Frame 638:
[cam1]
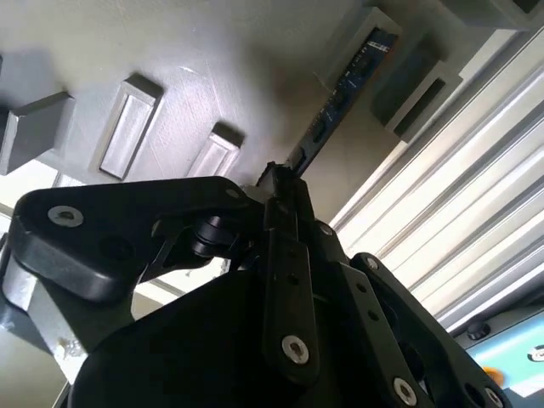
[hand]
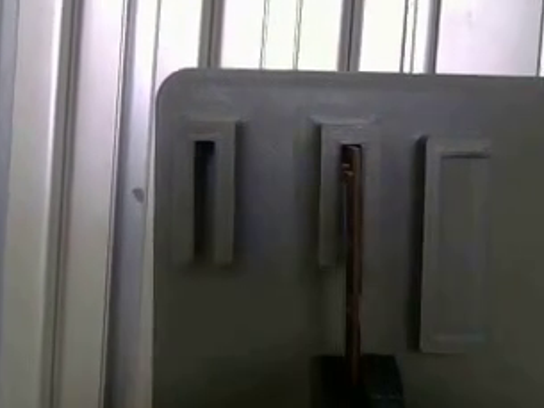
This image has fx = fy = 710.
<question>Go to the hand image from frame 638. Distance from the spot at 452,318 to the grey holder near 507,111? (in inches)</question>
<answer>2.3</answer>
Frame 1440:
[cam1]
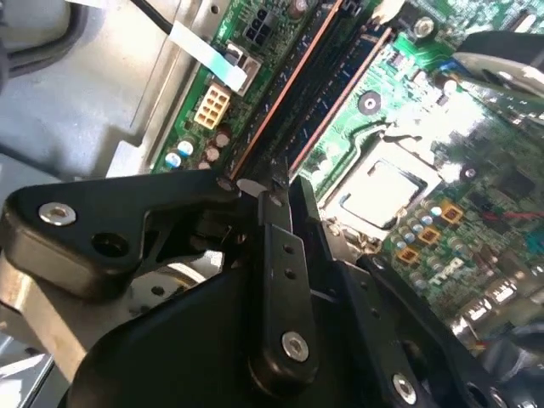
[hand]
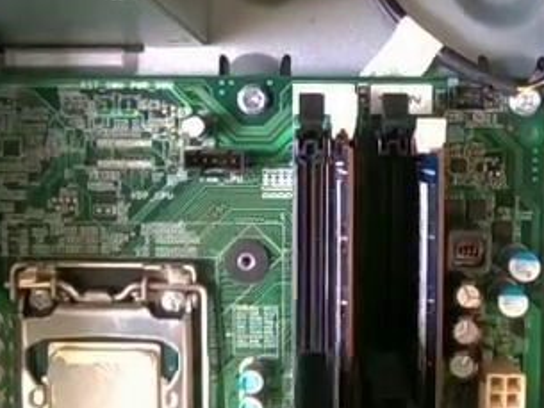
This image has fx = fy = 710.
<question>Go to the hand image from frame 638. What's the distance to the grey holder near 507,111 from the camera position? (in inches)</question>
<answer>7.5</answer>
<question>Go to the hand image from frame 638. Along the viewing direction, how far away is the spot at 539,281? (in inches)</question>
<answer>7.7</answer>
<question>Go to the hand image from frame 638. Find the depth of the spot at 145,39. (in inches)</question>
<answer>7.8</answer>
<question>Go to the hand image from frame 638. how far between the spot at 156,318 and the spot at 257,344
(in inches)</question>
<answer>1.1</answer>
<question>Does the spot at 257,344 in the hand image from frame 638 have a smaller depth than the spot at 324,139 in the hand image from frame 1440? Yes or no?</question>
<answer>No.</answer>
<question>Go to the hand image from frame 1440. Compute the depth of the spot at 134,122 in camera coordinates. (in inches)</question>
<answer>7.5</answer>
